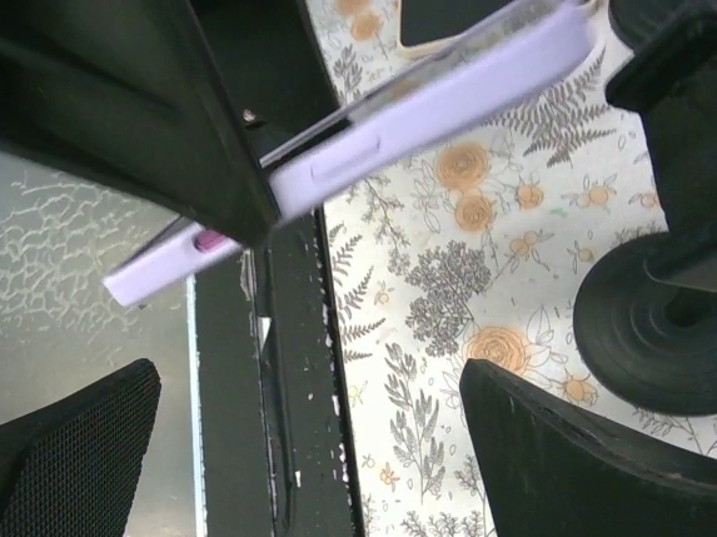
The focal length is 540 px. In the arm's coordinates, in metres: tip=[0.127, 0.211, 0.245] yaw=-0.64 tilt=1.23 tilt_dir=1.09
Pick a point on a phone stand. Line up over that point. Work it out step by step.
Phone stand: at (686, 313)
Going straight down, the gripper lands at: (465, 438)
Gap right in the picture ≈ 0.133 m
Gap up in the picture ≈ 0.062 m
Picture right, in the arm's axes = (cos(yaw), sin(yaw)) = (cos(-0.64), sin(-0.64)) = (0.802, -0.597)
Picture up, in the arm's axes = (-sin(yaw), cos(yaw)) = (0.597, 0.802)
Move = gap right × picture right + gap up × picture up = 0.133 × (0.802, -0.597) + 0.062 × (0.597, 0.802) = (0.144, -0.030) m
New position = tip + move = (0.127, 0.211) + (0.144, -0.030) = (0.271, 0.181) m
Length of the move = √(0.144² + (-0.030)²) = 0.147 m
Lined up to begin with (within 0.02 m)? 0.147 ≥ 0.02, so no
